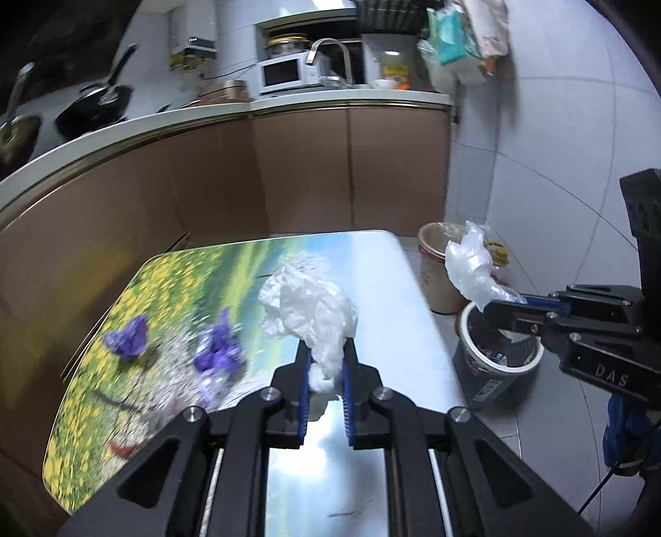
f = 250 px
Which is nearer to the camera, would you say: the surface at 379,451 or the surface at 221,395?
surface at 379,451
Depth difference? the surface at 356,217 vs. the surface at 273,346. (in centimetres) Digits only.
91.5
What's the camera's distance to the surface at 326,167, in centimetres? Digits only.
108.2
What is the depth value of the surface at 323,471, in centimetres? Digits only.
18.0
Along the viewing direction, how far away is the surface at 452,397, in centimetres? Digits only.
22.4
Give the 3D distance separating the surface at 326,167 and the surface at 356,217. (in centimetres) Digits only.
29.0
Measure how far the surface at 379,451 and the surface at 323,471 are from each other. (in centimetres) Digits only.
5.4
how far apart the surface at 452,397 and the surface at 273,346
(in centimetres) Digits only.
21.8
